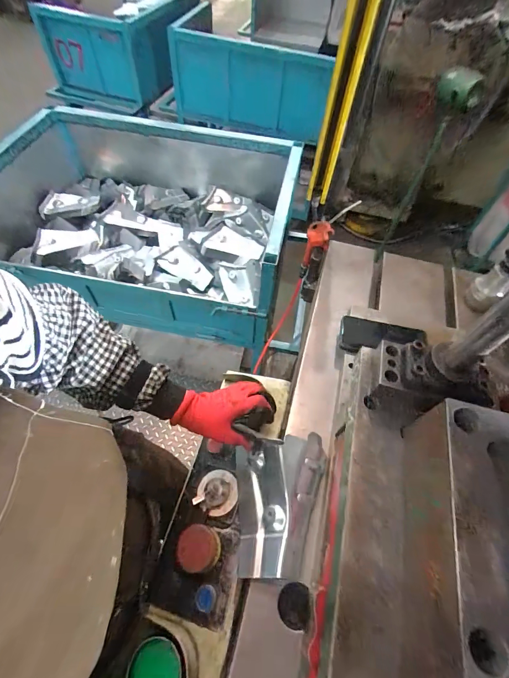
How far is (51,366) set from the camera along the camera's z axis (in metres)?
0.338

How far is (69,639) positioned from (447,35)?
113.92 inches

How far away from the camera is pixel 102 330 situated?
422mm

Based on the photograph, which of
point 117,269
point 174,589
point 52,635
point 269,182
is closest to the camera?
point 52,635

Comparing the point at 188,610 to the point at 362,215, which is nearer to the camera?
the point at 188,610

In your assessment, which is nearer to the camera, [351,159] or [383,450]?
[383,450]

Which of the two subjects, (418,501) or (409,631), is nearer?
(409,631)

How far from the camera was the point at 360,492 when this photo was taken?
39.4cm

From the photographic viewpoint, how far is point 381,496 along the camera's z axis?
0.388 metres

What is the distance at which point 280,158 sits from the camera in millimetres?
1164

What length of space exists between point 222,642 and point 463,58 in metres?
2.710

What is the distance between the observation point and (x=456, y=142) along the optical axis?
7.014 ft

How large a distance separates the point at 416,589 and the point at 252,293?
2.879ft

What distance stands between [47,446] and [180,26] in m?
2.323

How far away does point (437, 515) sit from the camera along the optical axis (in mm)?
360

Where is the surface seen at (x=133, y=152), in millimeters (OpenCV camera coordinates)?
(-473, -728, 1261)

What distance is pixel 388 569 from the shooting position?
0.341 m

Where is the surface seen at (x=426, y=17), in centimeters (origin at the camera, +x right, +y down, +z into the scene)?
(90.8, -170.0, 170.4)

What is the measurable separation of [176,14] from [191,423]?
7.706ft

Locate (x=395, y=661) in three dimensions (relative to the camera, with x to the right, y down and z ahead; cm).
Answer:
(13.1, 29.8, 29.8)

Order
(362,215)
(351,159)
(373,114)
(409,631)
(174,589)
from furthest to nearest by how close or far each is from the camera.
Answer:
1. (362,215)
2. (351,159)
3. (373,114)
4. (174,589)
5. (409,631)

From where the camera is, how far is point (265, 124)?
2.014 m

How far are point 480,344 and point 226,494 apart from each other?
409 millimetres
